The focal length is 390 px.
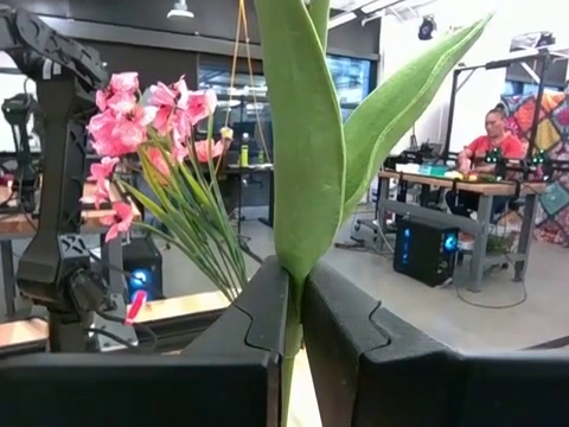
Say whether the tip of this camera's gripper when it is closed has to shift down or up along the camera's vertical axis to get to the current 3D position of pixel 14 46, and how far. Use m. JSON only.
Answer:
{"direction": "up", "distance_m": 0.194}

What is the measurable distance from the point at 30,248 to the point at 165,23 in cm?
408.4

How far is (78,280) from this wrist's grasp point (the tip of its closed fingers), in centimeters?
44.7

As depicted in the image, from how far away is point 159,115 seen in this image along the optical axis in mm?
264

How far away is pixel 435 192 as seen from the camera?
3525 mm

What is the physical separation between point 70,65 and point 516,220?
3513mm

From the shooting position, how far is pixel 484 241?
297.5 cm

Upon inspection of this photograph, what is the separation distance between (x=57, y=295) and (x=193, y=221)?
0.876 feet

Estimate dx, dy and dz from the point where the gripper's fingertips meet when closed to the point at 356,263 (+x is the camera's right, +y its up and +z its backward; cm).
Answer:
(63.2, -43.2, -339.4)

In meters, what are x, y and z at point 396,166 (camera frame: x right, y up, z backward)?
(1.050, 0.442, -3.692)

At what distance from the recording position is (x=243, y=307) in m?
0.073

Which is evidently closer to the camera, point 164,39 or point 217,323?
point 217,323

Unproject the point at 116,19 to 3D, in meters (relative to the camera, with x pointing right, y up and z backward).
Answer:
(-1.618, 1.870, -3.597)

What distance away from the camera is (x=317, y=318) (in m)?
0.083

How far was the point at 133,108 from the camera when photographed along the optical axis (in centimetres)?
26.7

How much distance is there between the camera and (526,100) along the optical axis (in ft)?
12.383

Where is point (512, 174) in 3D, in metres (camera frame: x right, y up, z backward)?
(1.771, 0.300, -3.079)

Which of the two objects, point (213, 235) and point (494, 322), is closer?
point (213, 235)

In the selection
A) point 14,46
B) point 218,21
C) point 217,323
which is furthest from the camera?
point 218,21

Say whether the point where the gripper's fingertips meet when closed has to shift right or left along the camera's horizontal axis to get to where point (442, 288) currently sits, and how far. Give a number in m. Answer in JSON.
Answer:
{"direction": "right", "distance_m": 1.204}

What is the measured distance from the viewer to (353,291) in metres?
0.082

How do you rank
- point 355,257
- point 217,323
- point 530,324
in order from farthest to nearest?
point 355,257
point 530,324
point 217,323

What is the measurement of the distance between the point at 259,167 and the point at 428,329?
2606mm

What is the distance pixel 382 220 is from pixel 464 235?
2.899 feet

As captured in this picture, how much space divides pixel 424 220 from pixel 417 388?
10.976 feet

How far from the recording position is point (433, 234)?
3055 millimetres

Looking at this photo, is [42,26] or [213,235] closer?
[213,235]
